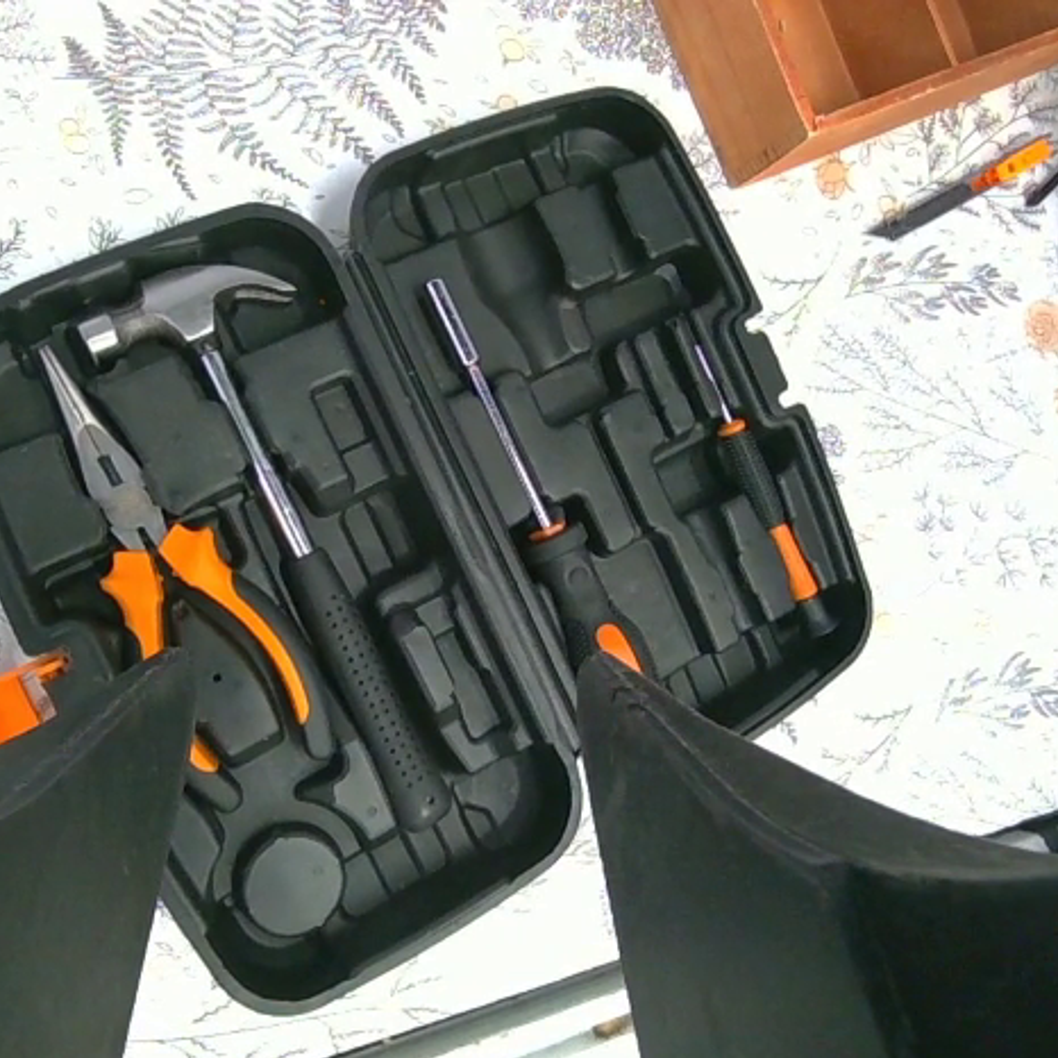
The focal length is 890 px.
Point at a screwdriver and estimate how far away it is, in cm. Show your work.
Location: (745, 464)
Opposite edges: (679, 321), (824, 632)
Size in the image = sqrt((824 - 679)^2 + (632 - 321)^2) = 343 px
Actual size: about 13.9 cm
Distance from the camera = focal length * actual size / size in the image = 890 * 13.9 / 343 = 36.1 cm
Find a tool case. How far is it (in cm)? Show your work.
Location: (564, 216)
Opposite edges: (260, 205), (567, 840)
Size in the image = sqrt((567 - 260)^2 + (840 - 205)^2) = 705 px
Actual size: about 24.4 cm
Distance from the camera = focal length * actual size / size in the image = 890 * 24.4 / 705 = 30.8 cm
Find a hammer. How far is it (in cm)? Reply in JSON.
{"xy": [175, 307], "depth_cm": 29.3}
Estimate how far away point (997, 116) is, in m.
0.44
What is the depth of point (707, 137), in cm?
38.8
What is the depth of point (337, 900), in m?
0.30
